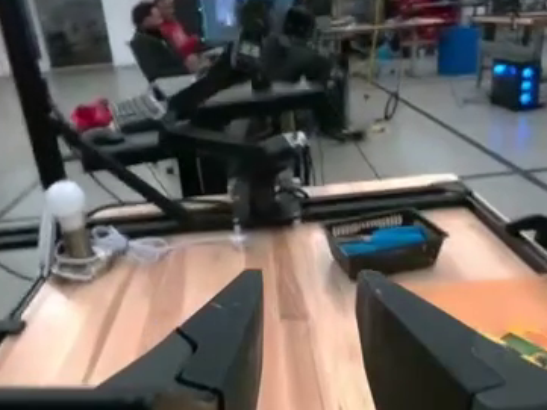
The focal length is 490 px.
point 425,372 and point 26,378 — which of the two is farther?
point 26,378

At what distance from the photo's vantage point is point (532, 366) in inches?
2.55

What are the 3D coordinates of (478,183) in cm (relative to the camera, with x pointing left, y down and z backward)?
(-137.8, -14.3, -333.6)

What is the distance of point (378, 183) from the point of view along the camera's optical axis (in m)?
1.046

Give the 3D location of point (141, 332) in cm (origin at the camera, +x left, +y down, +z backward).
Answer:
(17.1, 16.5, -63.2)

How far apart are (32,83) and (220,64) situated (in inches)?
11.96

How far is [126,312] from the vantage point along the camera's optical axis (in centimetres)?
67.5

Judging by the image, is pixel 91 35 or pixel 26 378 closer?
pixel 26 378

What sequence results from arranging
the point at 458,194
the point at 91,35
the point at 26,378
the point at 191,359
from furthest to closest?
the point at 91,35 > the point at 458,194 > the point at 26,378 > the point at 191,359

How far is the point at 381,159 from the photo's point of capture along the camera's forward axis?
3.946 m

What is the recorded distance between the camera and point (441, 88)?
19.941ft

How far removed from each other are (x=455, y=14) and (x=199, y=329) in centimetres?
675.2

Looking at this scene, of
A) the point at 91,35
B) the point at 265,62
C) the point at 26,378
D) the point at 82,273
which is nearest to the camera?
the point at 26,378

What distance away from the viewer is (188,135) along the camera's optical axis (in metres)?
0.956

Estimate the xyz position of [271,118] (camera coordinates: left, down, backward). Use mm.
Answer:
(3, -145, -828)

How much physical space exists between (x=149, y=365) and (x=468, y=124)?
5.004m

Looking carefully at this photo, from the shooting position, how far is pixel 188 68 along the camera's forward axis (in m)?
3.310

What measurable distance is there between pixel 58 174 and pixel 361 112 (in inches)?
182.73

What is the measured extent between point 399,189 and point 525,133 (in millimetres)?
3853

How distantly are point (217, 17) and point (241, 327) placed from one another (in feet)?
5.393

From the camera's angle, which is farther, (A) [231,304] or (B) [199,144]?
(B) [199,144]

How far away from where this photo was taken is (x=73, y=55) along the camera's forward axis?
17.631 ft

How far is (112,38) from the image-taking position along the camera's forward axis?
17.749ft
